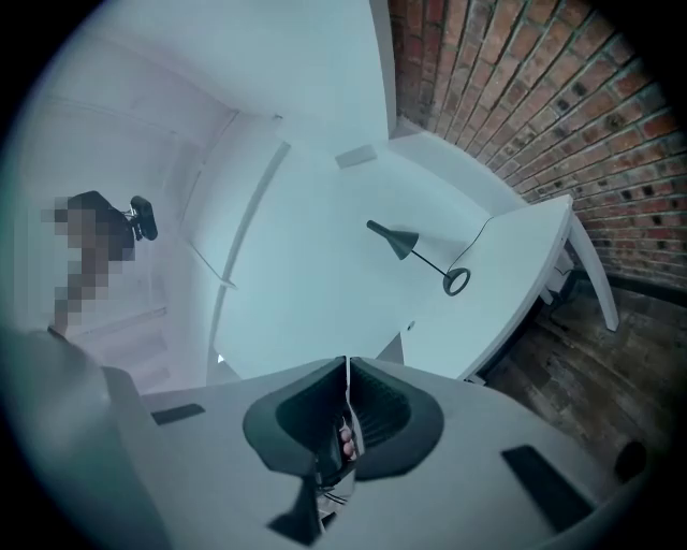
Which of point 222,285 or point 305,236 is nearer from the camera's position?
point 305,236

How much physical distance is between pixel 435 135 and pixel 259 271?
1334 millimetres

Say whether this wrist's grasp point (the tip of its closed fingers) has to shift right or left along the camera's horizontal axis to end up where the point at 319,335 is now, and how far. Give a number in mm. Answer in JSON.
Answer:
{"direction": "left", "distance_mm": 198}

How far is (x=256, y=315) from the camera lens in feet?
3.798

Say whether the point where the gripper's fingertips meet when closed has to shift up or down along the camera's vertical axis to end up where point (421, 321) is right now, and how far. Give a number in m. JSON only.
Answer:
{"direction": "down", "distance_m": 0.156}

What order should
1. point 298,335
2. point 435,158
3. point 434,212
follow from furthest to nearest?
point 298,335 > point 434,212 > point 435,158

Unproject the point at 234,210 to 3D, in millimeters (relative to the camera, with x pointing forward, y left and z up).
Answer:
(1014, 863, 506)

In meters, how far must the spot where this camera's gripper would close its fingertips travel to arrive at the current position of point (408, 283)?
0.815

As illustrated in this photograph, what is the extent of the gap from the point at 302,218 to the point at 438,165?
79.4 cm

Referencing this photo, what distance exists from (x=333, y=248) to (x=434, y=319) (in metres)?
0.641

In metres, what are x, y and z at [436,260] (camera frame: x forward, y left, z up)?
(0.800, -0.457, 0.091)

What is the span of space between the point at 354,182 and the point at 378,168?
155 mm

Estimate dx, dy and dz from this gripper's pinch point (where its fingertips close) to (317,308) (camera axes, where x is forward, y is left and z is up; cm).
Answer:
(90.4, 20.2, -14.6)

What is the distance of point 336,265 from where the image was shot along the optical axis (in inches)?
36.92

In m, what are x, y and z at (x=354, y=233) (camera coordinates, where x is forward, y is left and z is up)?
(0.888, -0.026, 0.246)

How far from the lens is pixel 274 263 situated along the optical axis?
1.044 m

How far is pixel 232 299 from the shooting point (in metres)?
1.204

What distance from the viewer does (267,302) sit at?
110.6cm

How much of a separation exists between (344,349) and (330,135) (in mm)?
1266

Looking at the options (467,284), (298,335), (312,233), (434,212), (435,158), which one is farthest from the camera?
(298,335)

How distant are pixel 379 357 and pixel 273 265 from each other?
908mm

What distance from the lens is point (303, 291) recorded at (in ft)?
3.337

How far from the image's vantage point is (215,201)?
3.474 ft

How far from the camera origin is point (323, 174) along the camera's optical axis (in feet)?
2.876

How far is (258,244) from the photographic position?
1057mm

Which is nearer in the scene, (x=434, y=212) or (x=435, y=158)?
(x=435, y=158)

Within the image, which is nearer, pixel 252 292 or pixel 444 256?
pixel 444 256
